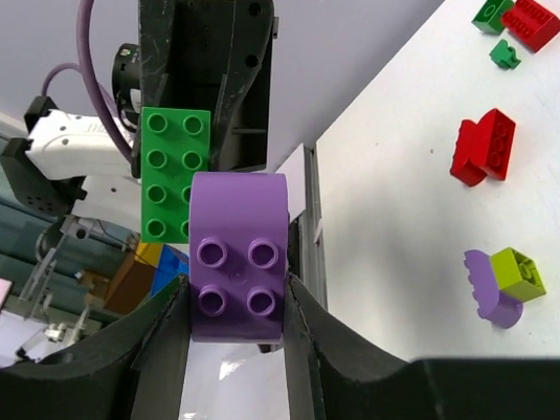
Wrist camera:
1. If the green lego at (515, 272) slid sideways at a constant speed, which way, left or right, would get it out of the photo later?
left
2. In the camera image, which way does the gripper travel when it goes straight from the green lego at (515, 272) over to the purple lego at (239, 215): right or left?
left
3. Raising the minimum range of a depth filter until one of the green lego at (515, 272) or the purple lego at (239, 215) is dropped, which goes first?
the purple lego
